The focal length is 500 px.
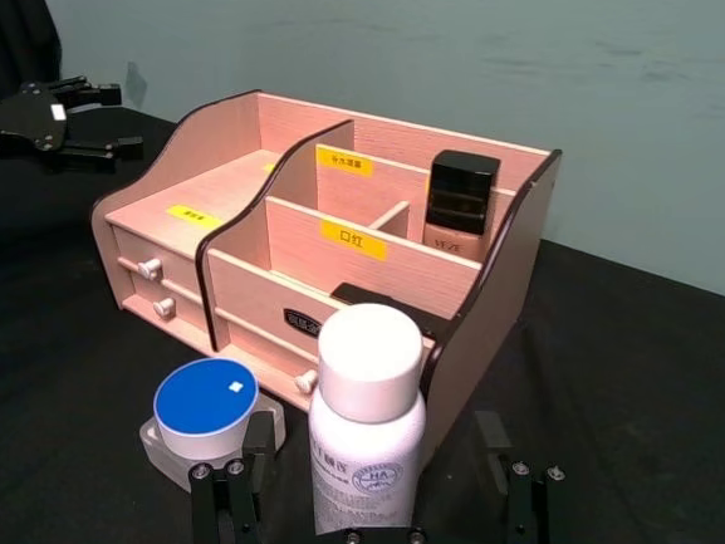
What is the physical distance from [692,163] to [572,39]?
0.482 ft

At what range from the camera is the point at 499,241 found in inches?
10.53

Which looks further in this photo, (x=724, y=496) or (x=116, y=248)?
(x=116, y=248)

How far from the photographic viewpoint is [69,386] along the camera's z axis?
32.9 centimetres

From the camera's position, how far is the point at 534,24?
0.440m

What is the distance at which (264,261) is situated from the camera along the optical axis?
14.26 inches

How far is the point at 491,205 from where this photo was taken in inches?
11.73

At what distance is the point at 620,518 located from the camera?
0.868ft

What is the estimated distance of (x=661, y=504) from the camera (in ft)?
0.891

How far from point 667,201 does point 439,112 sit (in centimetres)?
23.6

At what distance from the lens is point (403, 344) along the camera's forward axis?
165 millimetres

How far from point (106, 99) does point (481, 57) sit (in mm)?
353

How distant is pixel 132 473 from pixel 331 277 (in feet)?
0.550

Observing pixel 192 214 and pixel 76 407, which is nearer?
pixel 76 407

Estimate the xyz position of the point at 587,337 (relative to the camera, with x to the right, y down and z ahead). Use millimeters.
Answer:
(172, 50, 382)

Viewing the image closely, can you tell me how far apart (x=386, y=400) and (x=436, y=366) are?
2.86 inches

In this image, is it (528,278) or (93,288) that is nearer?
(528,278)

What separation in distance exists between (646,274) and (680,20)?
0.693ft

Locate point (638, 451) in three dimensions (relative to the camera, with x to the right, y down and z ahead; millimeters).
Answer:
(166, 108, 299)

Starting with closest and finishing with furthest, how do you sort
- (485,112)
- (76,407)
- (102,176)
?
(76,407) < (485,112) < (102,176)

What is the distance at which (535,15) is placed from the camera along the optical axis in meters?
0.436

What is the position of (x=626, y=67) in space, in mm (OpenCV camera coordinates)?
(221, -171, 415)

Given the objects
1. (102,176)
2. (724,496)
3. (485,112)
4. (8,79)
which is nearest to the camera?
(724,496)
